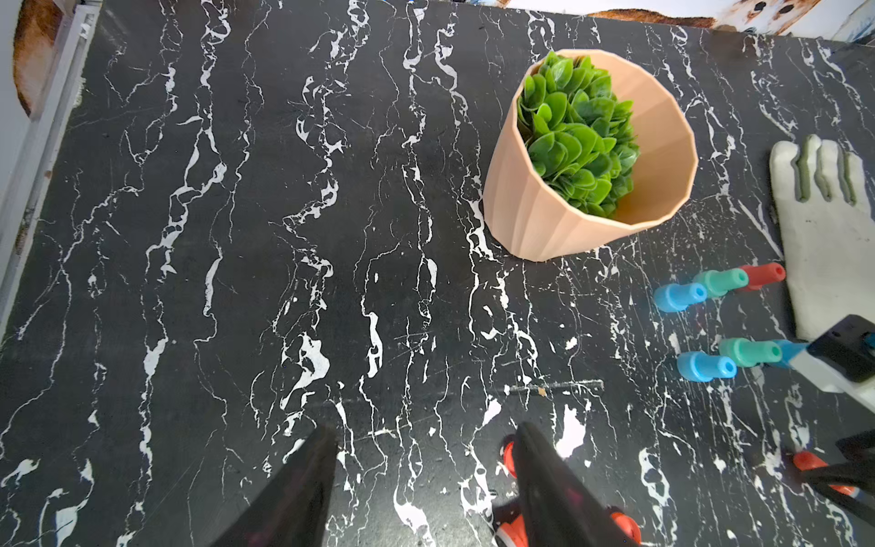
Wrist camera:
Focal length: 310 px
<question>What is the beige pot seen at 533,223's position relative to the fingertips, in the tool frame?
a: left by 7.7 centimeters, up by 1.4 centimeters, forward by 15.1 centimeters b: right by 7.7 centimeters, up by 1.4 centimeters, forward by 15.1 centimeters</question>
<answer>b</answer>
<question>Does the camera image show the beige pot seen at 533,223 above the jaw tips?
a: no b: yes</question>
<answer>b</answer>
